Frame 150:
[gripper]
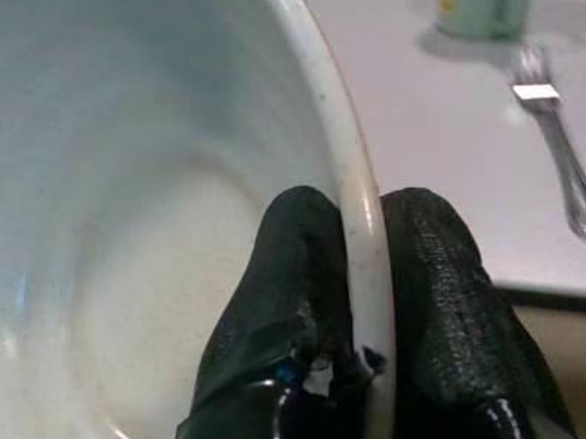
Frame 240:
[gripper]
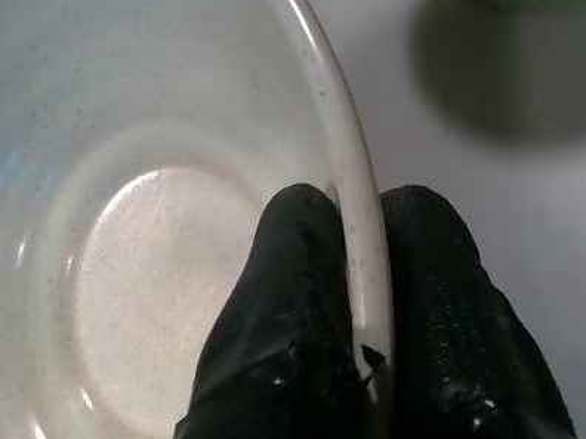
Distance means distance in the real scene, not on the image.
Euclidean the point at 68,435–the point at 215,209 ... 6.9 cm.
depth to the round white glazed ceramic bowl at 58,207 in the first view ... 15.1 cm.
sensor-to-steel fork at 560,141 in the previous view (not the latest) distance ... 37.5 cm.
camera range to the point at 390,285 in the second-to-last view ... 6.8 cm.
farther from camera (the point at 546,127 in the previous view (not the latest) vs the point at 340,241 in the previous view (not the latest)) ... The point at 546,127 in the previous view (not the latest).
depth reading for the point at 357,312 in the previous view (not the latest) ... 6.7 cm.
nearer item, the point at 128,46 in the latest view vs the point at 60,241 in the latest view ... The point at 128,46 in the latest view.
